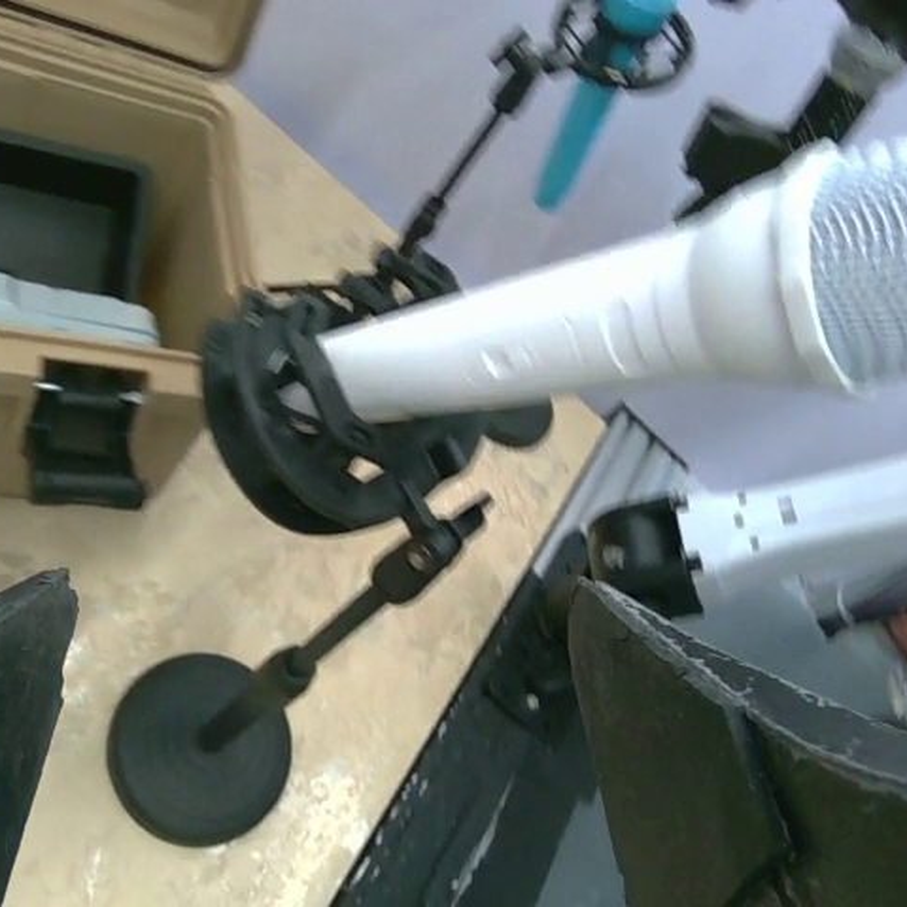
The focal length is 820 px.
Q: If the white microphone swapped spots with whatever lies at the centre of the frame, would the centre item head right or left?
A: Right
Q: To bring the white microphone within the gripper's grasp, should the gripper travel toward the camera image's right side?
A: Yes
